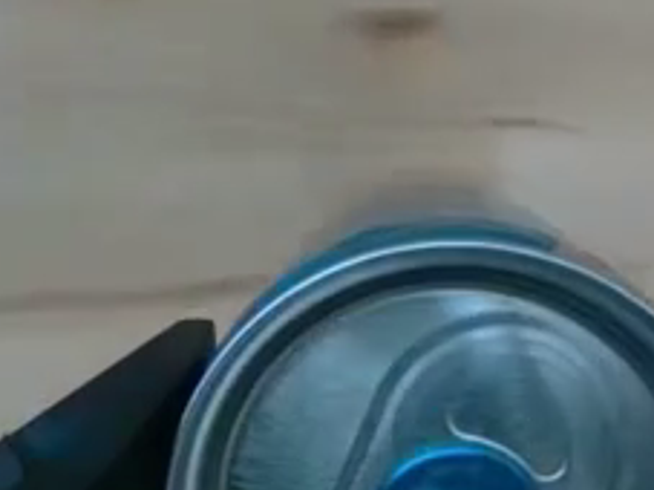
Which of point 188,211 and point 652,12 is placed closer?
point 652,12

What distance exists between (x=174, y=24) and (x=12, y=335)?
103 mm

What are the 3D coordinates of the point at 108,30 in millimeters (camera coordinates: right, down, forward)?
(-59, -58, 252)

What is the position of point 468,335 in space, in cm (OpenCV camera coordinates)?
(1.2, 0.8, 8.3)

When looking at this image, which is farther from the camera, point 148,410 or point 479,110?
point 479,110

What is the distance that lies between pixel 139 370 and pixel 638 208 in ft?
0.635

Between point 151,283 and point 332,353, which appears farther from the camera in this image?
point 151,283

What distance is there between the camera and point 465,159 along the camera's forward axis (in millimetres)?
254

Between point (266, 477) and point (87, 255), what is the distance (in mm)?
197

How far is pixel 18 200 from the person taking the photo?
0.265 metres

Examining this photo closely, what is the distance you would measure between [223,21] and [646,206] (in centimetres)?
12.6

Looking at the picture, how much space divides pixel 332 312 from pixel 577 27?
0.185m

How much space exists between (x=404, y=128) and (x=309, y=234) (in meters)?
0.040

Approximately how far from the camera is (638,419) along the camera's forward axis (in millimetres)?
85

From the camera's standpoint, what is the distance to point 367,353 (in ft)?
0.269

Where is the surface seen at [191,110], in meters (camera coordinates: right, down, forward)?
(-0.037, -0.037, 0.255)

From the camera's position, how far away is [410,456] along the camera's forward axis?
8.2cm

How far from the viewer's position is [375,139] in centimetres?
25.4

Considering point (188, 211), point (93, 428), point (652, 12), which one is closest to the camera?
point (93, 428)

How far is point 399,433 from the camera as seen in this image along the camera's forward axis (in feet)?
0.270

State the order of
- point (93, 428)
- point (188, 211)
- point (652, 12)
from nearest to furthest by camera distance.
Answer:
point (93, 428) → point (652, 12) → point (188, 211)

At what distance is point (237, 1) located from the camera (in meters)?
0.247

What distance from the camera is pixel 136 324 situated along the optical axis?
27.2 centimetres
